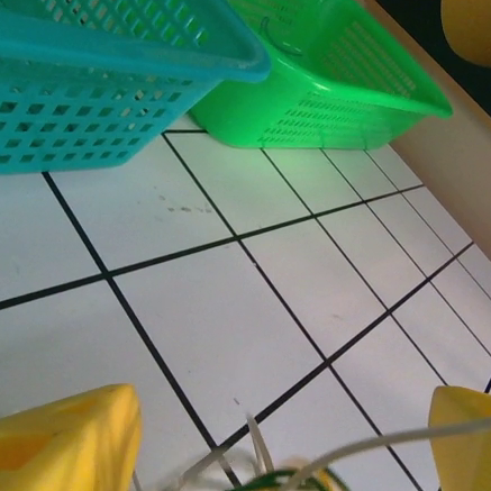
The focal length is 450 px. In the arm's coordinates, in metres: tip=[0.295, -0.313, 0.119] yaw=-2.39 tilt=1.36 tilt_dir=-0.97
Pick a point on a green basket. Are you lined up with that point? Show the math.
Green basket: pixel (344, 87)
Spot straight below the gripper: below the image
Gap right in the image ≈ 0.055 m
Gap up in the image ≈ 0.263 m
Image right, in the arm's axes = (cos(yaw), sin(yaw)) = (cos(-2.39), sin(-2.39)) = (-0.731, -0.683)
Image up, in the arm's axes = (-sin(yaw), cos(yaw)) = (0.683, -0.731)
Move = gap right × image right + gap up × image up = 0.055 × (-0.731, -0.683) + 0.263 × (0.683, -0.731) = (0.139, -0.230) m
New position = tip + move = (0.295, -0.313) + (0.139, -0.230) = (0.434, -0.543) m
Length of the move = √(0.139² + (-0.230)²) = 0.269 m
Lined up (within 0.02 m)? 0.269 ≥ 0.02, so no
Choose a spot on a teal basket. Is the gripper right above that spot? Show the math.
Teal basket: pixel (49, 72)
Spot straight below the gripper: below the image
Gap right in the image ≈ -0.087 m
Gap up in the image ≈ 0.114 m
Image right, in the arm's axes = (cos(yaw), sin(yaw)) = (cos(-2.39), sin(-2.39)) = (-0.731, -0.683)
Image up, in the arm's axes = (-sin(yaw), cos(yaw)) = (0.683, -0.731)
Move = gap right × image right + gap up × image up = -0.087 × (-0.731, -0.683) + 0.114 × (0.683, -0.731) = (0.141, -0.024) m
New position = tip + move = (0.295, -0.313) + (0.141, -0.024) = (0.436, -0.337) m
Length of the move = √(0.141² + (-0.024)²) = 0.143 m
Lined up (within 0.02 m)? 0.143 ≥ 0.02, so no
